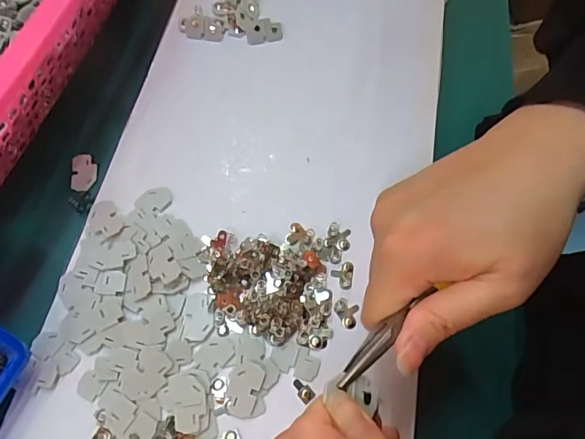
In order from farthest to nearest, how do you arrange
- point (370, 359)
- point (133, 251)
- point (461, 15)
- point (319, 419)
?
point (461, 15), point (133, 251), point (370, 359), point (319, 419)

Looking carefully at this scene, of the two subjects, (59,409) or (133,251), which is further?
(133,251)

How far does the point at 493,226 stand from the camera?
19.4 cm

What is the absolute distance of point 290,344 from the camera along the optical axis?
25.9cm

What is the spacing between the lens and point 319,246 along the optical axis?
286 mm

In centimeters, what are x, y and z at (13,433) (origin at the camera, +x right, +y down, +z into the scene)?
(-13.9, 10.7, 23.6)

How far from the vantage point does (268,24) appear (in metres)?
0.346

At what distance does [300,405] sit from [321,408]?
72 millimetres

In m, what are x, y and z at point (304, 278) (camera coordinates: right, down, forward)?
(0.007, 0.034, 0.273)

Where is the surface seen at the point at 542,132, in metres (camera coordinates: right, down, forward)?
(0.113, -0.040, 0.215)

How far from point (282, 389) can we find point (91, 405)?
0.099 m

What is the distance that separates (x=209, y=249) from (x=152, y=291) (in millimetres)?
40

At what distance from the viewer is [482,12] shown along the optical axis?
114.2 centimetres

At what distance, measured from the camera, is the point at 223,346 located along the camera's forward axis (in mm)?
257

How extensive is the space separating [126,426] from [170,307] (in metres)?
0.062

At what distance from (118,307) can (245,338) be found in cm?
7.2

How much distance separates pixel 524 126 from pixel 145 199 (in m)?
0.212

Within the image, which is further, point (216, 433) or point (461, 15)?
point (461, 15)

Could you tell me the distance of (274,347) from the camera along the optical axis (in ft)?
0.845

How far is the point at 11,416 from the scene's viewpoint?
0.783 feet

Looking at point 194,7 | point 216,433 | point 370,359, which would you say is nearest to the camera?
point 370,359

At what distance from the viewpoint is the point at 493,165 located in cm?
21.2

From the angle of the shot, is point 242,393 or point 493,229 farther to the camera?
point 242,393
